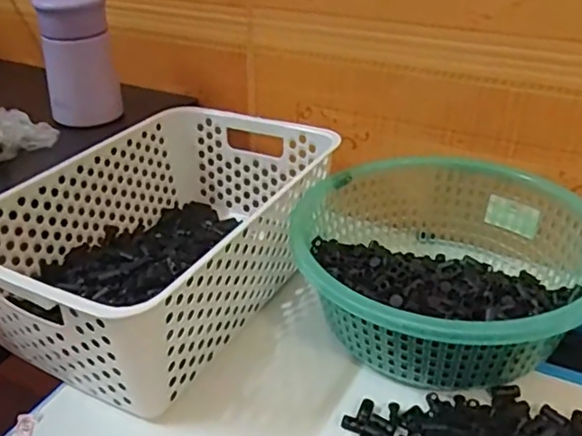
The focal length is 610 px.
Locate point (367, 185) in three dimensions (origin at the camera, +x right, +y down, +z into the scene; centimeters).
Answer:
(7.2, -3.0, 57.8)

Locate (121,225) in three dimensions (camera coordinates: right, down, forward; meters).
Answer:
(-0.170, 0.008, 0.607)

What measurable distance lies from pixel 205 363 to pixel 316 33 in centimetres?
34.3

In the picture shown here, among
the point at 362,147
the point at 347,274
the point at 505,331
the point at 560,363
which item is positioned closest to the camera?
the point at 505,331

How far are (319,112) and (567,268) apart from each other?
285 millimetres

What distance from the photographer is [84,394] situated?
439 mm

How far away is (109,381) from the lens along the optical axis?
1.358 ft

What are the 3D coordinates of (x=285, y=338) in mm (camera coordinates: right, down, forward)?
(-5, 99, 504)

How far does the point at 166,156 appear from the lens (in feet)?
2.14

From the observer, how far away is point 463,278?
47.2cm

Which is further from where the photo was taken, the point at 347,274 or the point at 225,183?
the point at 225,183

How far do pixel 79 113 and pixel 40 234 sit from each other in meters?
0.17

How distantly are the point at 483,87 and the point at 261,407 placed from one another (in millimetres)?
340

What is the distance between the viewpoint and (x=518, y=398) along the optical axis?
0.44 meters

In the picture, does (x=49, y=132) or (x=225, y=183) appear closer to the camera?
(x=49, y=132)

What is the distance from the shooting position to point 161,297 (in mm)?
376

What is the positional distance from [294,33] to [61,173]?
27.1 cm

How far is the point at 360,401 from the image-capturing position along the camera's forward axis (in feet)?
1.45

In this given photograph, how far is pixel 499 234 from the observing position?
57.4 cm

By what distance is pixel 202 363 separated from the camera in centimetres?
46.2

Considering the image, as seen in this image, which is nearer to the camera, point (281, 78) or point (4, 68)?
point (281, 78)

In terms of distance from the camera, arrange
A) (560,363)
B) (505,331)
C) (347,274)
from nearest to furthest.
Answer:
(505,331)
(347,274)
(560,363)

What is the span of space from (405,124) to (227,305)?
267mm
